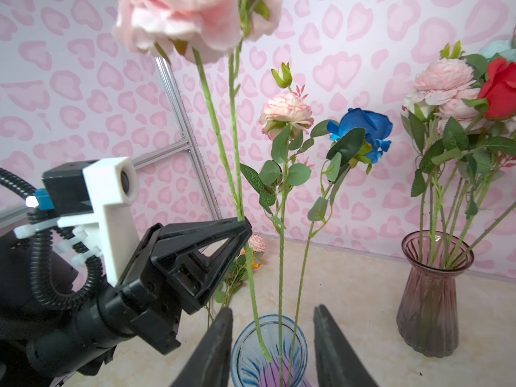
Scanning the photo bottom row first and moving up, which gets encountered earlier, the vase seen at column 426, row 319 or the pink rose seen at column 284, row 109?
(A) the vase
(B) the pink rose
(A)
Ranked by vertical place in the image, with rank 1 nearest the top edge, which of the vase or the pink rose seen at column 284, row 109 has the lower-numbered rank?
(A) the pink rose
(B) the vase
(A)
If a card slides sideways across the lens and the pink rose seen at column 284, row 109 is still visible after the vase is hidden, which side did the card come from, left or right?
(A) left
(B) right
(B)
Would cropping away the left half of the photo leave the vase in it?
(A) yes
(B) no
(A)
